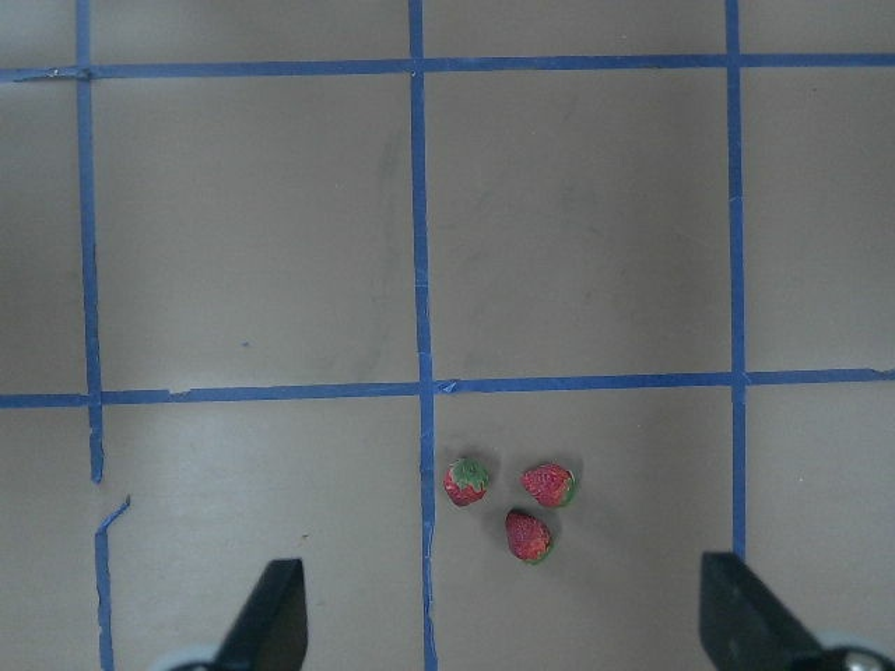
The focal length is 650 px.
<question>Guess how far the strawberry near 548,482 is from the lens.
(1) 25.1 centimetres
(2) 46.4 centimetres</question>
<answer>2</answer>
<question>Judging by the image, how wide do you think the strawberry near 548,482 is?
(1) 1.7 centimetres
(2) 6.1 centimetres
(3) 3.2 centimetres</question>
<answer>3</answer>
